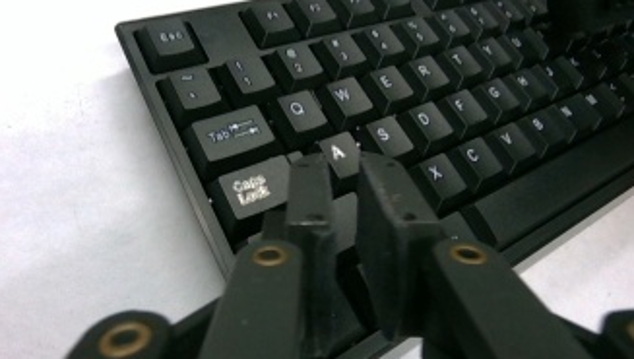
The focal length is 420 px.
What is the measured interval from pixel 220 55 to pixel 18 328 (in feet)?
0.320

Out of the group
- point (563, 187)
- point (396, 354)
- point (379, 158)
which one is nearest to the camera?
point (379, 158)

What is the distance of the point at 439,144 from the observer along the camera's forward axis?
0.148 metres

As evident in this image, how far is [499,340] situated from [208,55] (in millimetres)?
123

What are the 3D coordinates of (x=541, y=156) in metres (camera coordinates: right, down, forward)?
(0.085, -0.009, 0.161)

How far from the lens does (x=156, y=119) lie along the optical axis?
12.5 cm

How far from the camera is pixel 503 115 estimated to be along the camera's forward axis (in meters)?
0.162

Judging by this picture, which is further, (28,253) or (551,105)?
(551,105)

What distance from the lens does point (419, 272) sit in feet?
0.248

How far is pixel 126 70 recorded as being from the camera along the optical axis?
0.151 metres

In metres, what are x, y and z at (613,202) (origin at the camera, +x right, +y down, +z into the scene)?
(0.124, 0.010, 0.178)

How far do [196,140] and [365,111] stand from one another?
5.7cm

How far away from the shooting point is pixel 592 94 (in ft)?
0.597

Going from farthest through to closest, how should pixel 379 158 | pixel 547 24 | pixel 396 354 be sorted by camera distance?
pixel 547 24, pixel 396 354, pixel 379 158

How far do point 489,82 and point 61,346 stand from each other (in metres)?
0.167

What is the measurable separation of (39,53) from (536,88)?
0.628ft

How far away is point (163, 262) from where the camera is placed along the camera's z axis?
0.123m

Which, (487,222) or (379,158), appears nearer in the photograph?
(379,158)

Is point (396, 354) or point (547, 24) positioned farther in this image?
point (547, 24)

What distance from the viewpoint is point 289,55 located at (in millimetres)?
145

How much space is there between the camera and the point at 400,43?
0.531ft

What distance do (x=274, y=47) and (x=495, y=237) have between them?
99mm

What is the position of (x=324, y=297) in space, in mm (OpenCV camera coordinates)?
(1, 21, 77)
